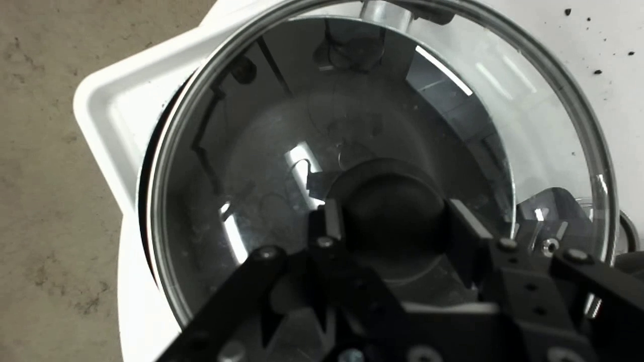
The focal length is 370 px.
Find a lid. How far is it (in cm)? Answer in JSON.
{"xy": [408, 83], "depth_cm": 21.1}
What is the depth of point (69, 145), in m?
1.02
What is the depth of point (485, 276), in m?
0.13
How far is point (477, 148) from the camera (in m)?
0.21
